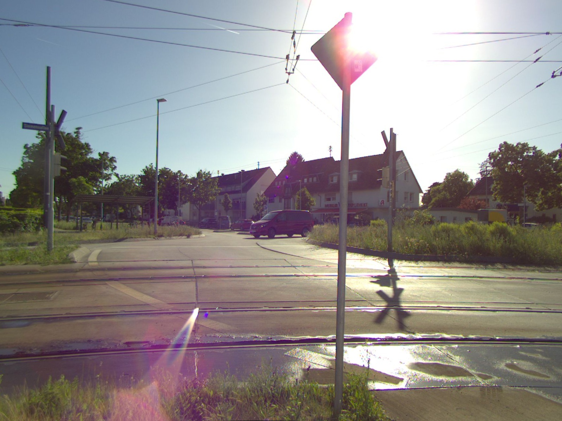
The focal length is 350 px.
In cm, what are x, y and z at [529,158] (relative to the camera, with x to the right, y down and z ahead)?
(2823, -568, 4121)

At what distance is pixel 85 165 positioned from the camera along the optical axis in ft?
136

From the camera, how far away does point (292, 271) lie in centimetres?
849

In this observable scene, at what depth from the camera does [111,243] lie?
15053 mm

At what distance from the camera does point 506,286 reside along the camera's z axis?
300 inches

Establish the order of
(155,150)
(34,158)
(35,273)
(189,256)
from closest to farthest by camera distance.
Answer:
(35,273) < (189,256) < (155,150) < (34,158)

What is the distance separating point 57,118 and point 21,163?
46.8 metres

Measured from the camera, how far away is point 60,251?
10.2 metres

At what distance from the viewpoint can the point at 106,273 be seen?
309 inches

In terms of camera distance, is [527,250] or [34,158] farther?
[34,158]

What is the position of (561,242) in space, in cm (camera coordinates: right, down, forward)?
(958, 106, 1241)

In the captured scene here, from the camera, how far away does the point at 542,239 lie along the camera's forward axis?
14415 millimetres

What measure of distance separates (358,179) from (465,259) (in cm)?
3821

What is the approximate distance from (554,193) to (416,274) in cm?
5528

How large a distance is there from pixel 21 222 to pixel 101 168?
25.1 m

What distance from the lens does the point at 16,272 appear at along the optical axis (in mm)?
7567

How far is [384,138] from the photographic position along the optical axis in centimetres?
1364

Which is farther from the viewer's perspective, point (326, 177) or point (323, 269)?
point (326, 177)

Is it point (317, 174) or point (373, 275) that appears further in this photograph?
point (317, 174)

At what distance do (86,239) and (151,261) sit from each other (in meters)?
10.3

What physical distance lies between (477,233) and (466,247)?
917 mm

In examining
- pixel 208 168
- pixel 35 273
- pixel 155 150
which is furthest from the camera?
pixel 208 168

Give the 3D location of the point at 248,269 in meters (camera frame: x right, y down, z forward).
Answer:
(-0.84, 1.47, 8.86)
